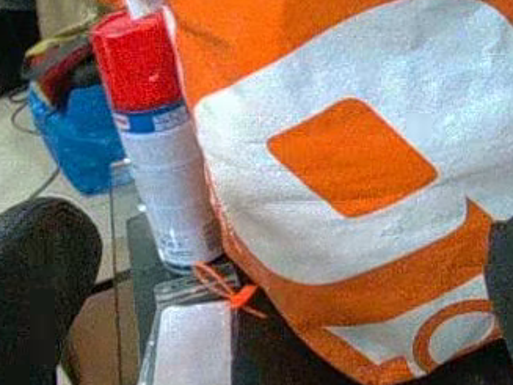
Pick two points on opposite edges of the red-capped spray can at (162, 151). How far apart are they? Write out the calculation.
True span ~ 18.0 cm
Edge pixels: (122, 11), (194, 262)
Apparent span = sqrt((194 - 122)**2 + (262 - 11)**2) = 261 px
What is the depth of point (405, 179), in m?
0.286
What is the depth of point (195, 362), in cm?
40.0
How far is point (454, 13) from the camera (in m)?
0.253
